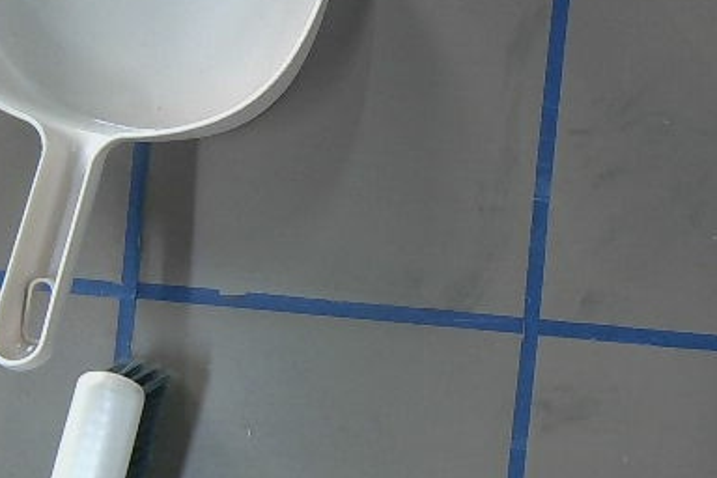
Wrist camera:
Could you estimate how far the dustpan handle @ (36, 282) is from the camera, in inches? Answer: 17.9 inches
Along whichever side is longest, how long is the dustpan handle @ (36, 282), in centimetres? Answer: 12.4 centimetres
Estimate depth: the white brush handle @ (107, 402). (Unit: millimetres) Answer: 465 millimetres
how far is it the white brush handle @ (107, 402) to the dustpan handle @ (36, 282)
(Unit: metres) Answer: 0.073 metres
